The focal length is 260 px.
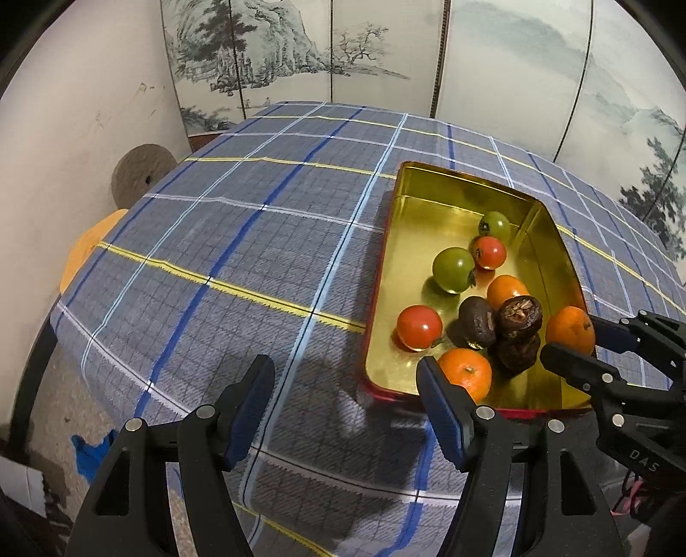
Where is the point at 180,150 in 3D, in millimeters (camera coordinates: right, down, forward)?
(-1070, -915, 1303)

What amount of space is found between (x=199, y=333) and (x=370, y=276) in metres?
0.150

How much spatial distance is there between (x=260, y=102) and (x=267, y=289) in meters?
1.295

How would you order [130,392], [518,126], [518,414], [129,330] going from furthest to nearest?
[518,126]
[129,330]
[130,392]
[518,414]

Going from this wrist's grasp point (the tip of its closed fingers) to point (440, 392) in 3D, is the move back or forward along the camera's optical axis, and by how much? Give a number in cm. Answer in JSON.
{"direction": "back", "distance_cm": 4.4}

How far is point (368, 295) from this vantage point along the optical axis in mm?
210

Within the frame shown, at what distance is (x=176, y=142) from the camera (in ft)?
4.061

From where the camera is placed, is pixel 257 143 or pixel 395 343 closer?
pixel 395 343

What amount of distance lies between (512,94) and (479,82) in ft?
0.391

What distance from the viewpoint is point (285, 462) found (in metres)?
0.136

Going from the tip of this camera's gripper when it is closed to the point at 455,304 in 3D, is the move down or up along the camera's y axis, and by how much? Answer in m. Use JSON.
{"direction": "up", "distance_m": 0.022}

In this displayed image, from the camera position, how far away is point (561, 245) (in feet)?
0.618

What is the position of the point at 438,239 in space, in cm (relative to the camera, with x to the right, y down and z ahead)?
(9.5, -5.0, 24.9)

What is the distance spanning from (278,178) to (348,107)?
36.9 centimetres

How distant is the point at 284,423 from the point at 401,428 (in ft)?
0.246

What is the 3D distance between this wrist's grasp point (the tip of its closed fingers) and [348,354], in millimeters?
52

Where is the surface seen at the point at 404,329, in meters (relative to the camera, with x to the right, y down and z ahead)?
(0.040, 0.026, 0.168)

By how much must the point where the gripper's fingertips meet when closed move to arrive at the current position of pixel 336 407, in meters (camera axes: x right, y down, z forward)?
(-0.004, 0.042, 0.029)

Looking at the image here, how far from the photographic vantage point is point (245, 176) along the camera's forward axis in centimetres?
32.2

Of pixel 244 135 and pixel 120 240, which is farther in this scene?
pixel 244 135

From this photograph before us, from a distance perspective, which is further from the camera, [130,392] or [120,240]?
[120,240]

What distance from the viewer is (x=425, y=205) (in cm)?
27.9

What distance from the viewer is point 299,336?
0.620ft

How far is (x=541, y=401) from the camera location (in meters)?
0.152

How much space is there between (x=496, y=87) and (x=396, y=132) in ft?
1.851

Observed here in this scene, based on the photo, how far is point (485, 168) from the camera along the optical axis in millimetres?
361

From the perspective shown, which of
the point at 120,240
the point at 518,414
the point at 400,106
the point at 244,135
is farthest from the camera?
the point at 400,106
